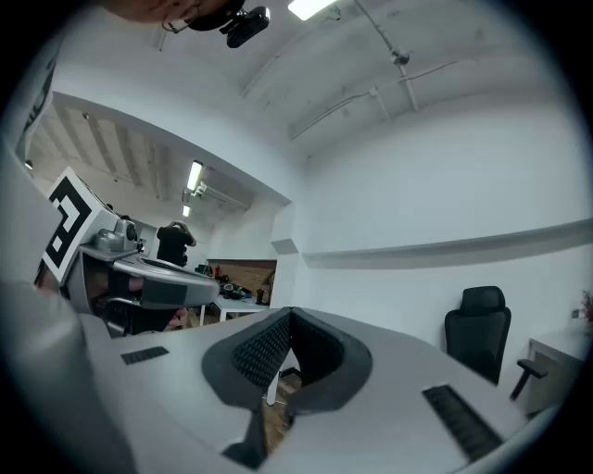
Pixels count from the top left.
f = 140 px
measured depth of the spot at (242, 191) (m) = 3.36
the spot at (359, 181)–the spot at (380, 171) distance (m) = 0.24
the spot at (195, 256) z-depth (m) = 5.31
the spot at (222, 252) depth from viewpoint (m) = 3.96
